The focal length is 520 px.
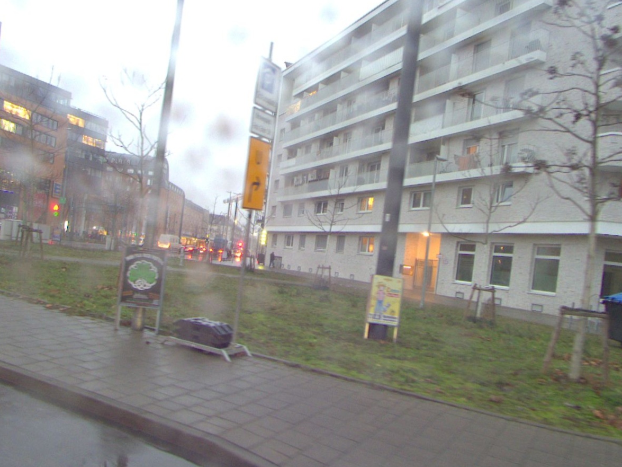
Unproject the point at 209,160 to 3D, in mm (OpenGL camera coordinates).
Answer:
(-1315, 900, -6766)

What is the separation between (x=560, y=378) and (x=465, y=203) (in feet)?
82.6

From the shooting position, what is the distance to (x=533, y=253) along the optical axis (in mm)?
27572

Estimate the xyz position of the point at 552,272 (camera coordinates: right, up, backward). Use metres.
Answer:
(12.78, -2.01, -28.52)

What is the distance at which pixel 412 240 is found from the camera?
1459 inches

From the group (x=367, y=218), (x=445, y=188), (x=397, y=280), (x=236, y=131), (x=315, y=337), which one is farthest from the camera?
(x=367, y=218)

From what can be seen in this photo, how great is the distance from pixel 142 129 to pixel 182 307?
4.14 m

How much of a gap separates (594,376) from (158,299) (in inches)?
282

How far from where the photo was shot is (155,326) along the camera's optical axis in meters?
8.29

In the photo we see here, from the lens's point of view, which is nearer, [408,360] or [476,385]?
[476,385]

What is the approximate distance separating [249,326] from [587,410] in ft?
18.3

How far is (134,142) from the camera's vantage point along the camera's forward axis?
1257 centimetres

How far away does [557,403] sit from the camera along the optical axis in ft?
21.9

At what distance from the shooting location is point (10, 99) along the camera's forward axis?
1614 centimetres

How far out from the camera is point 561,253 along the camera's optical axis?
1022 inches

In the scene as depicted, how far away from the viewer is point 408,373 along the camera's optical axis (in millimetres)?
7473

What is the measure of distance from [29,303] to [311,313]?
257 inches

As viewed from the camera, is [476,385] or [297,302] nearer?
[476,385]

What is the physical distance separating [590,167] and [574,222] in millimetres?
19165

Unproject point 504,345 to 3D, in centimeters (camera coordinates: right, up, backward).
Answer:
(411, -231, -1128)

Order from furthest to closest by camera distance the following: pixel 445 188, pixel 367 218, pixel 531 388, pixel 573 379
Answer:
1. pixel 367 218
2. pixel 445 188
3. pixel 573 379
4. pixel 531 388

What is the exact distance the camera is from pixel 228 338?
7.04 meters
